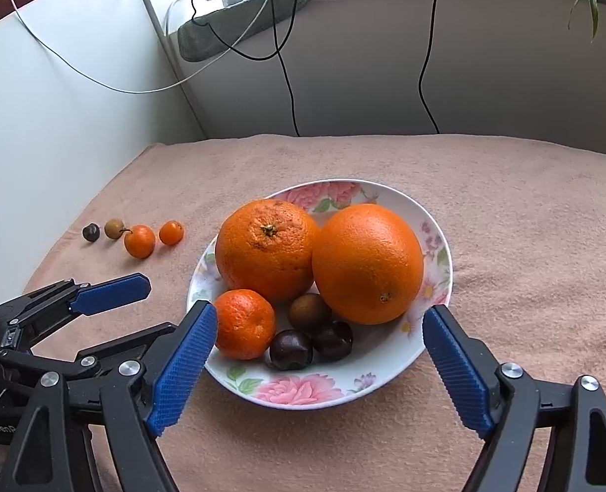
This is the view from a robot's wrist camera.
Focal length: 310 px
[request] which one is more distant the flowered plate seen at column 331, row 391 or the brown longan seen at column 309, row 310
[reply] The brown longan
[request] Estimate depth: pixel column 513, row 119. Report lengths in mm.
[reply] 346 mm
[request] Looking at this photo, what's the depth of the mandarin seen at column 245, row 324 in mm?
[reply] 161 mm
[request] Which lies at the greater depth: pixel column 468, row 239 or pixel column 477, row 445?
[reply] Pixel column 468, row 239
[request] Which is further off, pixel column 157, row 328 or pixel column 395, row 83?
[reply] Pixel column 395, row 83
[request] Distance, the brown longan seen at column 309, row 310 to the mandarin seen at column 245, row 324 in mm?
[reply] 41 mm
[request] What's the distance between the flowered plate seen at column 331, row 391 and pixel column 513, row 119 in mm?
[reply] 444 mm
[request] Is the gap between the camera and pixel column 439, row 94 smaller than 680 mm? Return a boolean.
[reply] True
